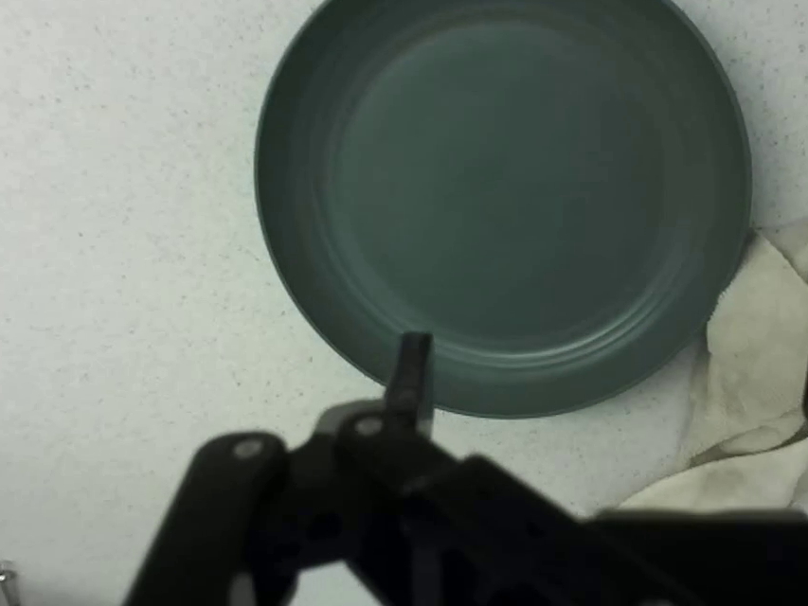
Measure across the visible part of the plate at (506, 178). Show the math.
Real span: about 25.3 cm
Edge pixels: (256, 175), (750, 175)
Span in the image = 750 - 256 = 494 px
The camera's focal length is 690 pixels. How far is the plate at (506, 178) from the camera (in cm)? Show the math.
Distance from the camera = focal length * real span / span in the image = 690 * 25.3 / 494 = 35.3 cm
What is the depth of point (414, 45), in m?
0.35
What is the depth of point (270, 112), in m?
0.35
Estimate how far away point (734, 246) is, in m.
0.36
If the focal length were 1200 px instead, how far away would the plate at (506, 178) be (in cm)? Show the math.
Distance from the camera = focal length * real span / span in the image = 1200 * 25.3 / 494 = 61.5 cm
